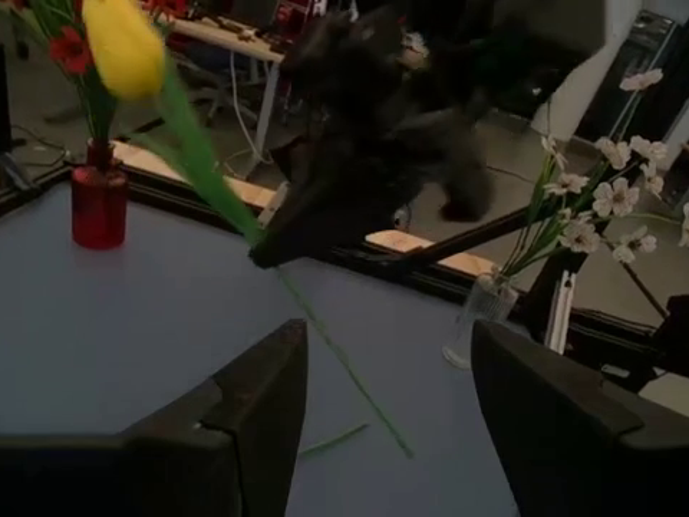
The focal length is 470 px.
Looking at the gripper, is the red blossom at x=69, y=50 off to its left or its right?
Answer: left
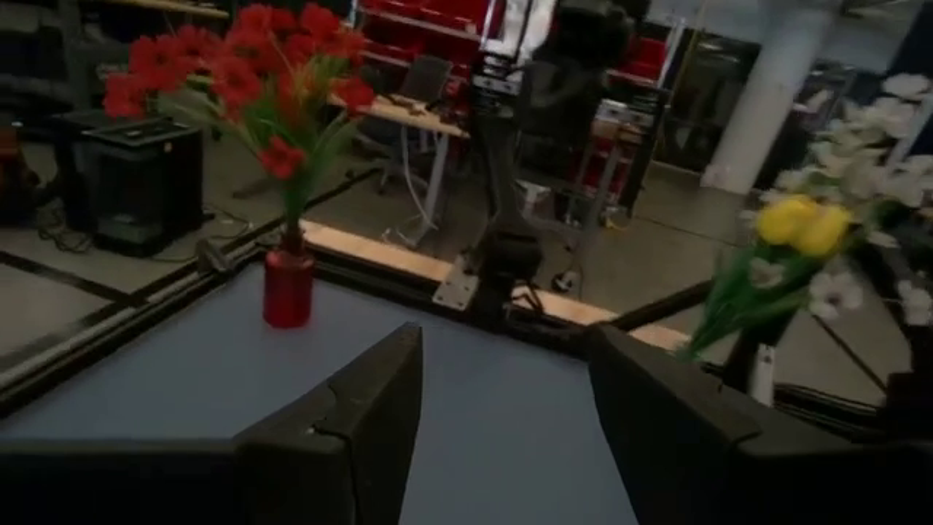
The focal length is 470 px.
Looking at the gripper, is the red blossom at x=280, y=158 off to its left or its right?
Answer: left
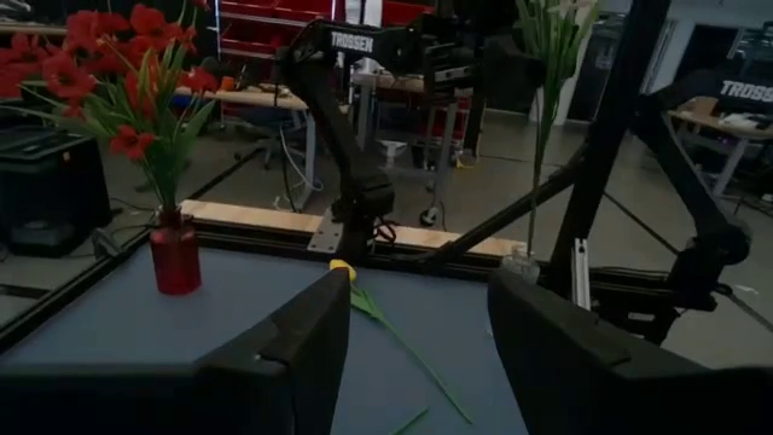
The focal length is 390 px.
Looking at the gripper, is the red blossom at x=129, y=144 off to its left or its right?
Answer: left
